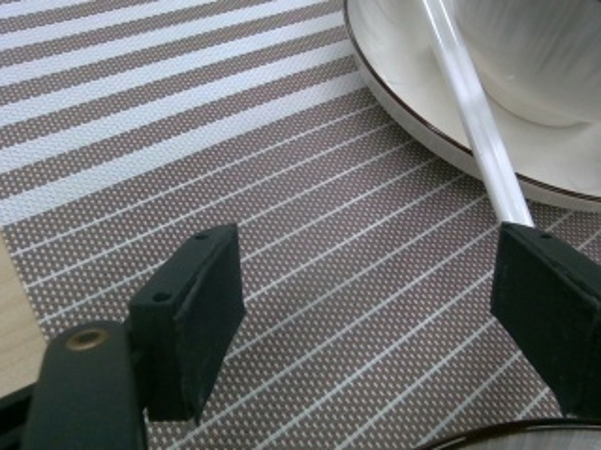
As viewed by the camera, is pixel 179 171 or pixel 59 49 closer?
pixel 179 171

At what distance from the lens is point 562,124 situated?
171mm

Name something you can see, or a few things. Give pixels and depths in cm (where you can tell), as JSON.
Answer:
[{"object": "striped mat", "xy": [215, 141], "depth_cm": 16.6}, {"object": "shallow white plate", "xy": [534, 437]}]

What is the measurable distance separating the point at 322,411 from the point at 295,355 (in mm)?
18

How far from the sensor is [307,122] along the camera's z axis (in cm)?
17.5

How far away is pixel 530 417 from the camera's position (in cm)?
11.8

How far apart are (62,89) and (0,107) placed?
2.3cm

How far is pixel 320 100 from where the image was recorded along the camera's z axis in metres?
0.183

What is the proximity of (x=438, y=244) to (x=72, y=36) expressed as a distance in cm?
18.6

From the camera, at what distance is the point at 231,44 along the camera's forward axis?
0.199m

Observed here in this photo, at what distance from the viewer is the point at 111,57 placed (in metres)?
0.187

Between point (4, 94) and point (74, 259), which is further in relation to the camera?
point (4, 94)

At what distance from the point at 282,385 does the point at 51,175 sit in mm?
110

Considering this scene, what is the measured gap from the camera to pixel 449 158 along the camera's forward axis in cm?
14.1

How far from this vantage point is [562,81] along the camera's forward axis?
131 millimetres

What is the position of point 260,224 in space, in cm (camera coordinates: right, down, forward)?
(-1.4, 0.0, 14.7)

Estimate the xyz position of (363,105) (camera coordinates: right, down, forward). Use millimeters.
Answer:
(29, -54, 184)

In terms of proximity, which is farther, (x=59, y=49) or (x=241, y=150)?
(x=59, y=49)
